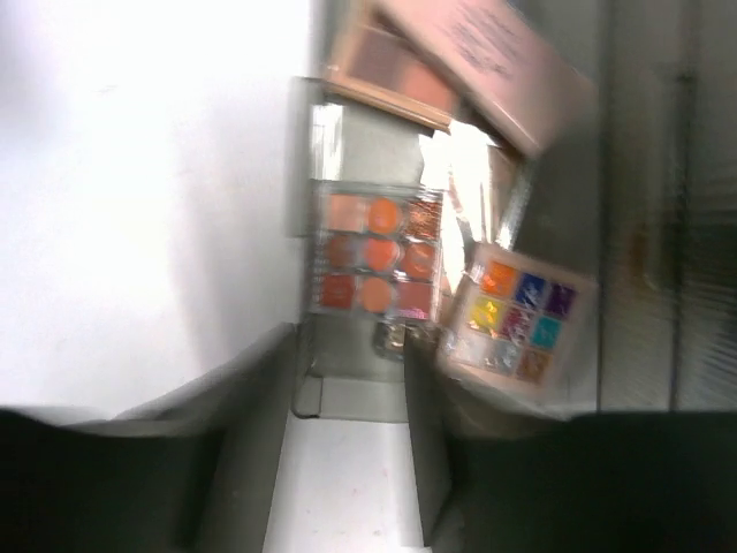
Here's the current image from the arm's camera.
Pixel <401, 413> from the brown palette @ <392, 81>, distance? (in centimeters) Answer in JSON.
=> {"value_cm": 18.5}
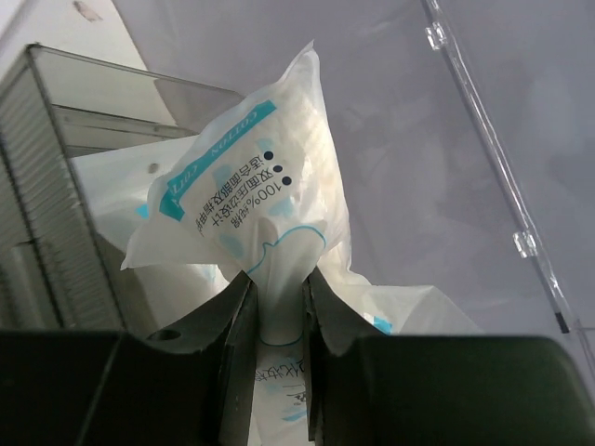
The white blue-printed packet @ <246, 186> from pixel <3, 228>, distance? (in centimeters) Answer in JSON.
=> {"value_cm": 18.2}
